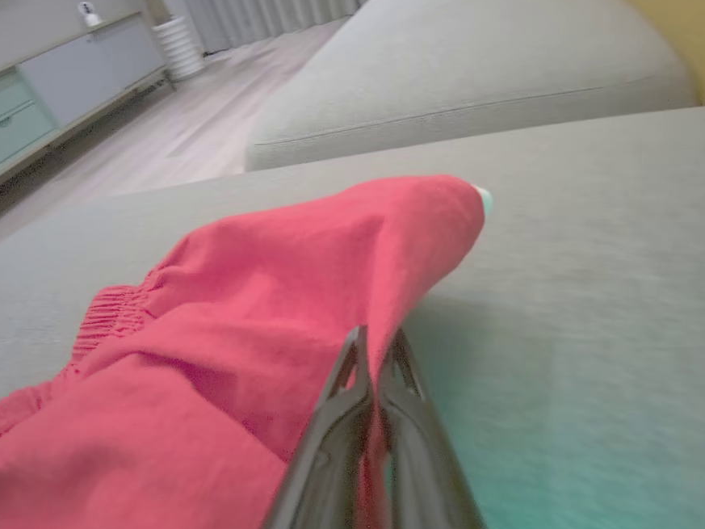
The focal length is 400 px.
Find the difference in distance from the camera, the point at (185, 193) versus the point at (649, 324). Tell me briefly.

Roughly 0.24 m.

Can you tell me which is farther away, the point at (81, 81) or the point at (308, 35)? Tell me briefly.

The point at (308, 35) is deeper.

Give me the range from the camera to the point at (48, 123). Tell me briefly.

That's 2.10 m.

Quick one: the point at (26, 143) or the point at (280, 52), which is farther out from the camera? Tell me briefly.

Farther: the point at (280, 52)

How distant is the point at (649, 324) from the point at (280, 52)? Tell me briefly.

3.25 m

